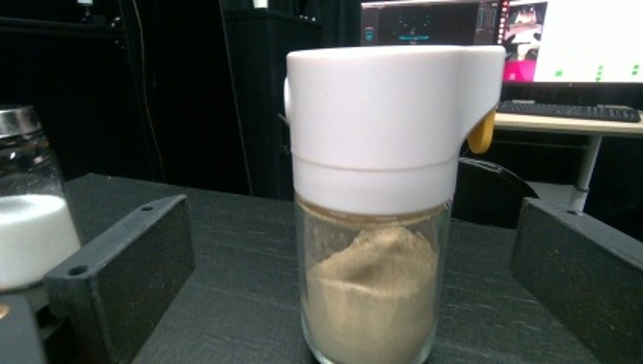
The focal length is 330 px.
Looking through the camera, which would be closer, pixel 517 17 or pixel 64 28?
pixel 64 28

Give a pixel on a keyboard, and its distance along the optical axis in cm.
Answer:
[569, 113], 132.9 cm

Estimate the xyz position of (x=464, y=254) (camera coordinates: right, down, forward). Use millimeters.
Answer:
(110, 55, 251)

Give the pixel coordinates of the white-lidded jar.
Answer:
(380, 227)

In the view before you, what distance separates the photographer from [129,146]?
4.396 feet

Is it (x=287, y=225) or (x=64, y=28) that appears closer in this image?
(x=287, y=225)

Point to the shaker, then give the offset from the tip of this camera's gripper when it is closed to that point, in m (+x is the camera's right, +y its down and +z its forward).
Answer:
[26,205], offset (-0.184, 0.008, 0.082)

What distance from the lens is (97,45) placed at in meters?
1.158

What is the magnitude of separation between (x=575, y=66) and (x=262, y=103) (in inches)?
59.43

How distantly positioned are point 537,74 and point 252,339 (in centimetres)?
192.1

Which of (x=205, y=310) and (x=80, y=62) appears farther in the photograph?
(x=80, y=62)

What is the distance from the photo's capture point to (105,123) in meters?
1.247

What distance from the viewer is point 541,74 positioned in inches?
63.32

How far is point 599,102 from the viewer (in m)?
1.548

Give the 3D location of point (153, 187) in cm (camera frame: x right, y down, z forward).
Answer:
(-19.1, 0.6, 37.7)

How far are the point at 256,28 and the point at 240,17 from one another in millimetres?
96

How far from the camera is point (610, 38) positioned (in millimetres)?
1426

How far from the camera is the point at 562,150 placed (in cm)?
164.7

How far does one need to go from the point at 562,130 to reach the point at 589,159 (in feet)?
1.409

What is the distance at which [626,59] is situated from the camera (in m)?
1.413
